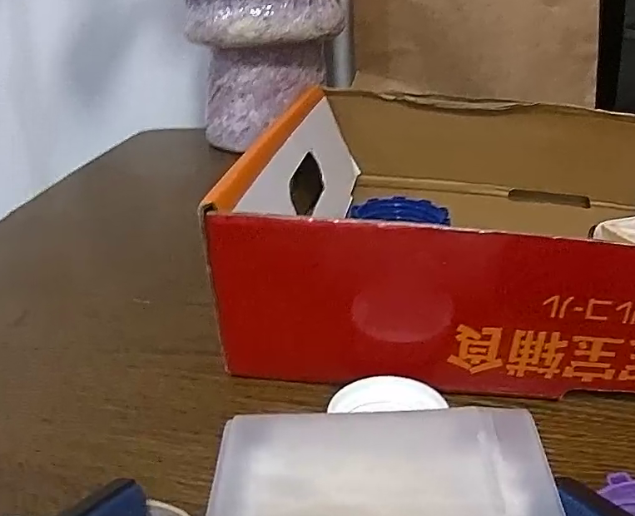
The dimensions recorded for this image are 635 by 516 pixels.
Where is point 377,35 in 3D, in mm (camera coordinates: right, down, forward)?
(49, -189, 500)

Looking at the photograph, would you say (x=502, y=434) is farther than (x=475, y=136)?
No

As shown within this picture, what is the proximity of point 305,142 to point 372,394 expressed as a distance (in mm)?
175

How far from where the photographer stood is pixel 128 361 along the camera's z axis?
0.25 metres

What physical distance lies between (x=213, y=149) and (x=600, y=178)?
12.46 inches

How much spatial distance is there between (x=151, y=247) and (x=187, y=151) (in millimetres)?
193

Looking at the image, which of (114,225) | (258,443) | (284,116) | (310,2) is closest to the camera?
(258,443)

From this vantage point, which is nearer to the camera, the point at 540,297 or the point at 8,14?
the point at 540,297

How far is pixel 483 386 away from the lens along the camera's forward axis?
0.22 metres

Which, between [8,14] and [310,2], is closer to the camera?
[310,2]

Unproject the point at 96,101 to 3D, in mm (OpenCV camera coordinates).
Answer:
(-243, -177, 645)

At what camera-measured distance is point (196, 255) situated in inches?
13.43

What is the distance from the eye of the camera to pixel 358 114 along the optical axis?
1.336ft

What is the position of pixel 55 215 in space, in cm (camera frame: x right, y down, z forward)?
(-18.4, -3.3, 41.0)

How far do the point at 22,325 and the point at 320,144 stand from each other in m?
0.20

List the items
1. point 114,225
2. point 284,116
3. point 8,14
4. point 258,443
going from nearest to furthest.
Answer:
1. point 258,443
2. point 284,116
3. point 114,225
4. point 8,14

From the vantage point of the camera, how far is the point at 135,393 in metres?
0.23

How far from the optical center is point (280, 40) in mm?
453

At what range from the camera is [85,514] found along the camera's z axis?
108mm

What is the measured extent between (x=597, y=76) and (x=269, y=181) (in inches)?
13.27

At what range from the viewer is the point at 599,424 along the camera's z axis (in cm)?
20.4

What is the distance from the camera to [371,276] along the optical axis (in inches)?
8.07

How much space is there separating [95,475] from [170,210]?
240 millimetres
